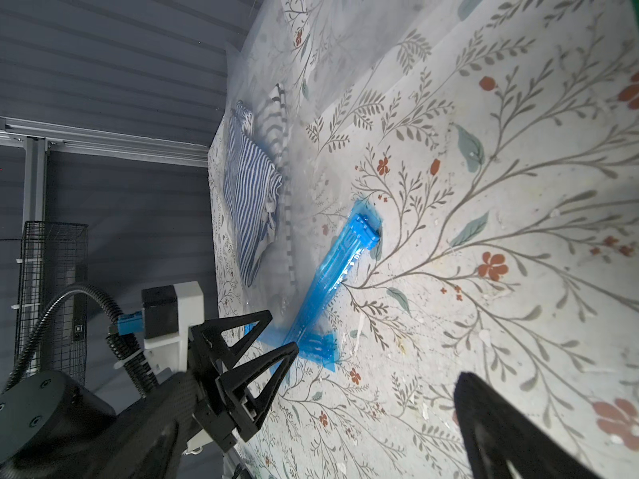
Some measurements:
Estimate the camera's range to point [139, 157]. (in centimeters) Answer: Maybe 75.0 cm.
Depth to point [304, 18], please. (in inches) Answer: 12.2 in.
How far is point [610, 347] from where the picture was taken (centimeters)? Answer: 11.1 cm or so.
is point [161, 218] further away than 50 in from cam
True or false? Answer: False.
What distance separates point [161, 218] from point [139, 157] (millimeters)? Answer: Looks like 167 mm.
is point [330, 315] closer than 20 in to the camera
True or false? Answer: True.
